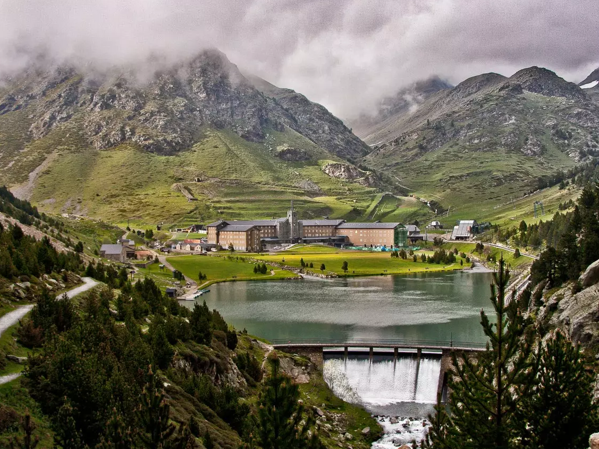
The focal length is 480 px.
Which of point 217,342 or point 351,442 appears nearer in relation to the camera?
point 351,442

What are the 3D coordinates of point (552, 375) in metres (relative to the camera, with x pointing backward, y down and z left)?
(-18.74, 5.72, -9.54)

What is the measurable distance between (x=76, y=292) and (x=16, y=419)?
2826 cm

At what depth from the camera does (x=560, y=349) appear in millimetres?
18807

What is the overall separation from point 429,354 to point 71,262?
41166 millimetres

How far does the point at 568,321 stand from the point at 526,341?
32143mm

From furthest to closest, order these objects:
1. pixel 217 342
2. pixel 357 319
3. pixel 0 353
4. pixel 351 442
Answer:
pixel 357 319 > pixel 217 342 > pixel 351 442 > pixel 0 353

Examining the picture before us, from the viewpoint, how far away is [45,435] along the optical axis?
16.1 m

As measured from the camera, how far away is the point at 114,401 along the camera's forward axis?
15756 millimetres

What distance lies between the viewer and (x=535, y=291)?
6317 cm

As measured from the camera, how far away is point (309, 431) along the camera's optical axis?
117 feet

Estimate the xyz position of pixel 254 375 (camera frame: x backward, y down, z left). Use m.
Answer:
(-43.68, 13.79, 4.18)

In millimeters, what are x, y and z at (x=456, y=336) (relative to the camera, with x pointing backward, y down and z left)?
(-62941, 14430, -20099)

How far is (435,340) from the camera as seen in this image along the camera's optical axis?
61261mm

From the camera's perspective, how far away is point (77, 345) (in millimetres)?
21480

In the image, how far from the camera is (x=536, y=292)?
62.5 m

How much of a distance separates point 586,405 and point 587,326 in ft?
94.9

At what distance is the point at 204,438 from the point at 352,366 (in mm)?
32085

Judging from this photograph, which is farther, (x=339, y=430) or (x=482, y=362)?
(x=339, y=430)

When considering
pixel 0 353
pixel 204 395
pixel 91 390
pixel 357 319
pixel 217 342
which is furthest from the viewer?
pixel 357 319

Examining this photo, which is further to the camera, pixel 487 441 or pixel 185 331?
pixel 185 331

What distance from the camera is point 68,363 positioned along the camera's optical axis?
17.2 meters

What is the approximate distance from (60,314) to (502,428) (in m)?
23.8
